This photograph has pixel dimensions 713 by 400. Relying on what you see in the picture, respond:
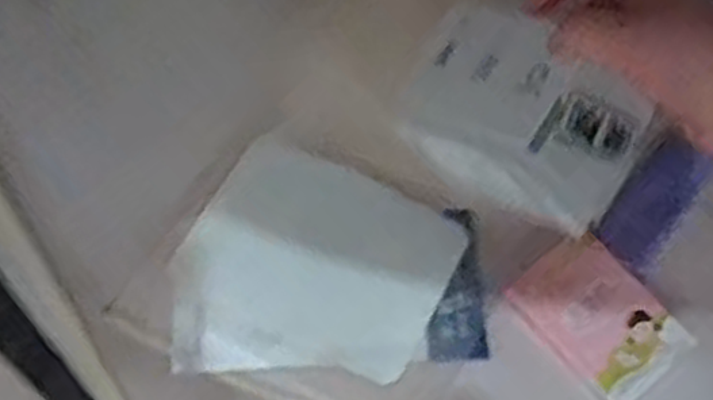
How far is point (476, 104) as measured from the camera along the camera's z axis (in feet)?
1.49

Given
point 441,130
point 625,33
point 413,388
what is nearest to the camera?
point 625,33

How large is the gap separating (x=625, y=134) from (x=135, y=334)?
0.31 meters

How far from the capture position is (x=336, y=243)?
590 millimetres

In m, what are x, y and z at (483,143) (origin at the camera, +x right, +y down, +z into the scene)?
(0.058, -0.026, 0.445)

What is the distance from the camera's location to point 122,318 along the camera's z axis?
57.5 centimetres

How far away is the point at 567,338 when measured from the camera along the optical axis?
578mm

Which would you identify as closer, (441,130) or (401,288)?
(441,130)

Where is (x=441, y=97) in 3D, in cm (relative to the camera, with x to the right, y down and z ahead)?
(4.1, -5.0, 47.2)

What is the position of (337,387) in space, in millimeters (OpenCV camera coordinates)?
(-11, 108, 560)

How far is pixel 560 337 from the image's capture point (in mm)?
579

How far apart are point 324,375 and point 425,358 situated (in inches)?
2.33

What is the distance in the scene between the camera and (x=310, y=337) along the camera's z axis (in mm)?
563

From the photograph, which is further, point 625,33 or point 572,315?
point 572,315

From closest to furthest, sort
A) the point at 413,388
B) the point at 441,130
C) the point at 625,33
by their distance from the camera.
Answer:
the point at 625,33
the point at 441,130
the point at 413,388

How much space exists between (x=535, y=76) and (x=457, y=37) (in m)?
0.07

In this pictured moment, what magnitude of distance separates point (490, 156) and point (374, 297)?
159 millimetres

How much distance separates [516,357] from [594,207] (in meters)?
0.15

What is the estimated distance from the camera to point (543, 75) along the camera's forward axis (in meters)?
0.43

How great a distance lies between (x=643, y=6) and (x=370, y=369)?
25.9 cm

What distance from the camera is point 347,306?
57.2cm

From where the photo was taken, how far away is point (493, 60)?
46.1 centimetres
